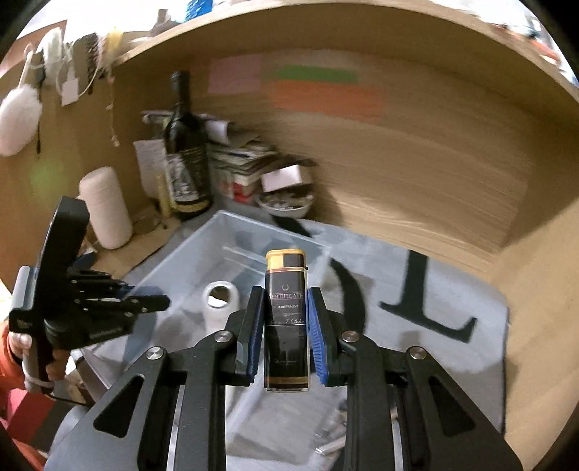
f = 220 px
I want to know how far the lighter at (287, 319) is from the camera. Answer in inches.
4.2 in
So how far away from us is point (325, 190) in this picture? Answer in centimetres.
43.6 cm
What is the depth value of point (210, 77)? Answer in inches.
15.6 in
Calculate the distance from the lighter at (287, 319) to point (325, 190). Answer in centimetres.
36.7 cm
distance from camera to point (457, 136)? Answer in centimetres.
25.3 cm
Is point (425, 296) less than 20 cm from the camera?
no
